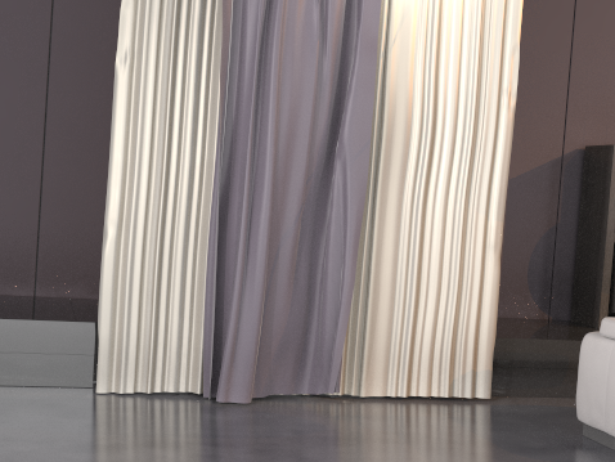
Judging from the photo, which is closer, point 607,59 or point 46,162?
point 46,162

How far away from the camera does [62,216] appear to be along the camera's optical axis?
6.19 meters

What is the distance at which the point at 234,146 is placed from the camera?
16.7 feet

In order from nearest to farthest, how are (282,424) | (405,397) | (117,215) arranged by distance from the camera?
(282,424) < (117,215) < (405,397)

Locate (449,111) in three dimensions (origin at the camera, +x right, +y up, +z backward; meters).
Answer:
(0.68, 0.57, -5.44)

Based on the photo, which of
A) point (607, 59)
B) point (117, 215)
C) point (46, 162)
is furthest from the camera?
point (607, 59)

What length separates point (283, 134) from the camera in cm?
509

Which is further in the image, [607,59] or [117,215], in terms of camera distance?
[607,59]

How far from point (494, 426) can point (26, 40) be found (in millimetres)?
3157

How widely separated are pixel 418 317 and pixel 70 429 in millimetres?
1827

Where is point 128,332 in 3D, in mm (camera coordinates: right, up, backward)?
(-790, -452, -5131)

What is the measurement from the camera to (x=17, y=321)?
5.18m

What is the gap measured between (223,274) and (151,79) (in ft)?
3.01

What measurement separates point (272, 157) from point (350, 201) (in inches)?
16.5

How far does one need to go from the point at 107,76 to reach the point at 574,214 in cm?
286

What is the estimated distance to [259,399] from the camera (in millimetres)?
5232

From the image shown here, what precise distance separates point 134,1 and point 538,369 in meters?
2.68

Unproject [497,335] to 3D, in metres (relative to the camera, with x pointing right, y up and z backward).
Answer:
(0.98, -0.54, -5.83)

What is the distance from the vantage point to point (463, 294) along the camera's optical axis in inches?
217

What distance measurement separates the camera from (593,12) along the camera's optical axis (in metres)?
6.84

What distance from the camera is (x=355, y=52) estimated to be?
517cm

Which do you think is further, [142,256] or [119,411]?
[142,256]

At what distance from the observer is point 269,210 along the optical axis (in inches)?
199
